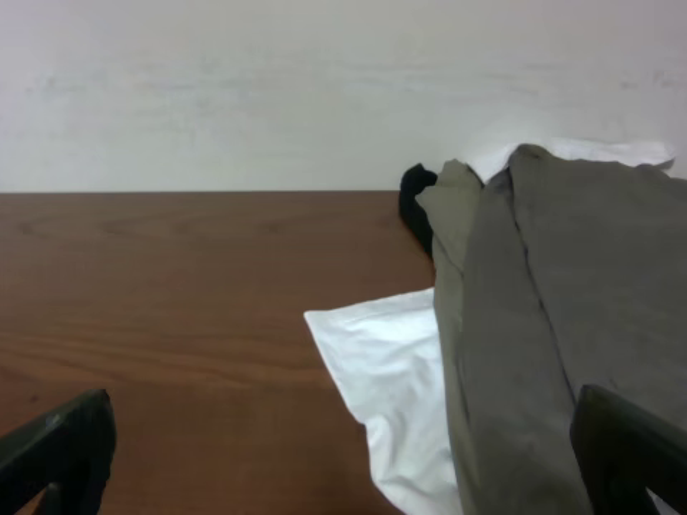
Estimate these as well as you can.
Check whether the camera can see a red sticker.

no

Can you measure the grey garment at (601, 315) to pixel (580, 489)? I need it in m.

A string stretched from the grey garment at (601, 315) to pixel (580, 489) would measure 0.145 metres.

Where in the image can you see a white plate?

No white plate in view, so I can't say.

